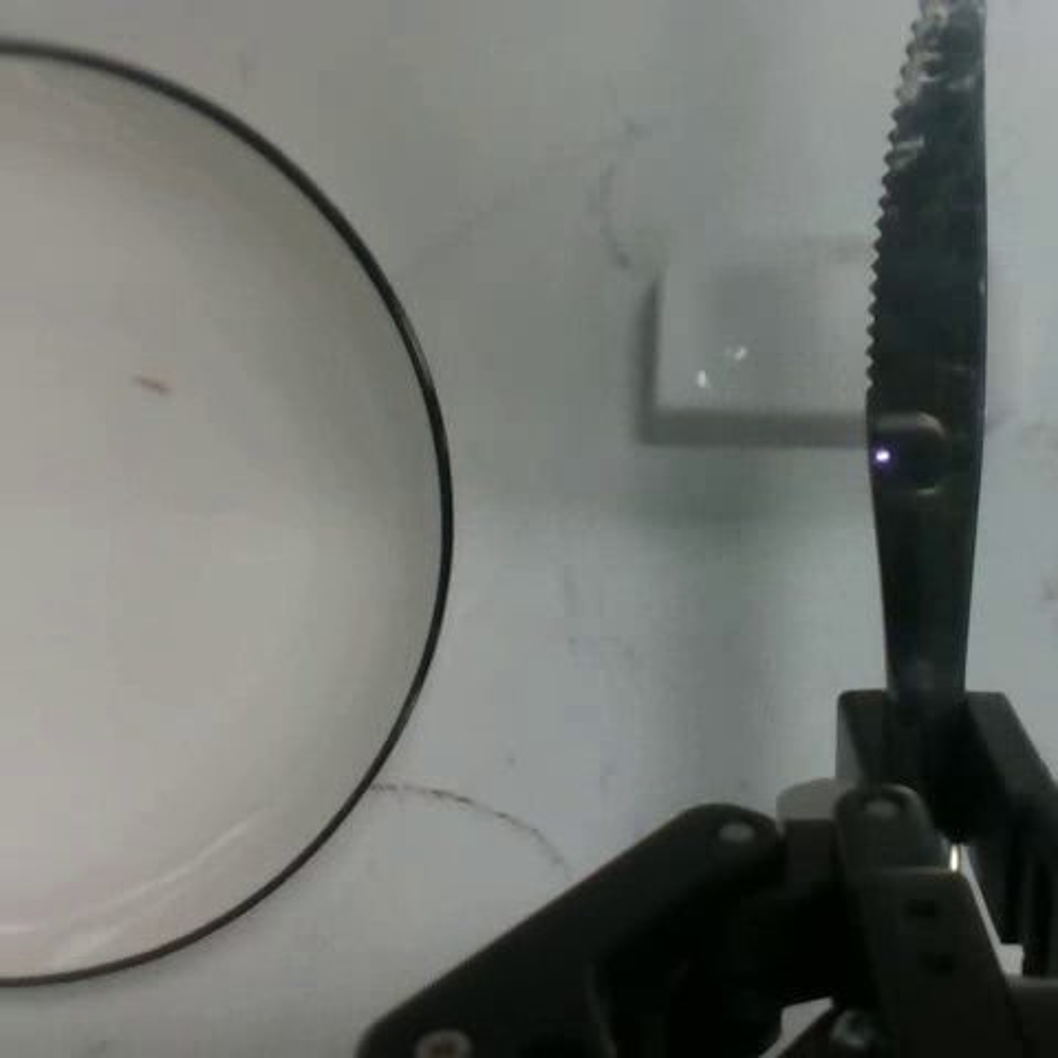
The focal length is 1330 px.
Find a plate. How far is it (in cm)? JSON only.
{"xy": [177, 508], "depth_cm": 27.8}
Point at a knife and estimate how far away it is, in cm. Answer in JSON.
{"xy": [929, 287], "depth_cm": 16.7}
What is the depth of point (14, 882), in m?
0.280
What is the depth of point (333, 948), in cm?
28.0
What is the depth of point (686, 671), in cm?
27.7
